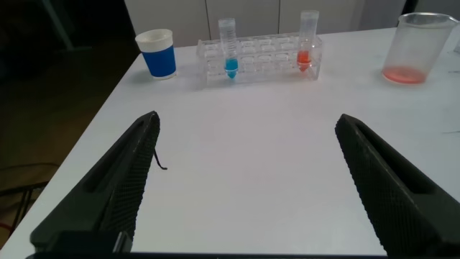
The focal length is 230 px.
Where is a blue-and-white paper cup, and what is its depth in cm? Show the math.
Pixel: (152, 39)
Endpoints: (153, 29), (158, 79)
Size in the image = sqrt((158 - 153)**2 + (79 - 29)**2) = 50 px
Physical size ~ 10.7 cm
Depth = focal length * physical size / size in the image = 230 * 10.7 / 50 = 49.2 cm
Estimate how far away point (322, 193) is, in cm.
27.3
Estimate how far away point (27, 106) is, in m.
2.00
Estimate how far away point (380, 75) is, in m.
0.46
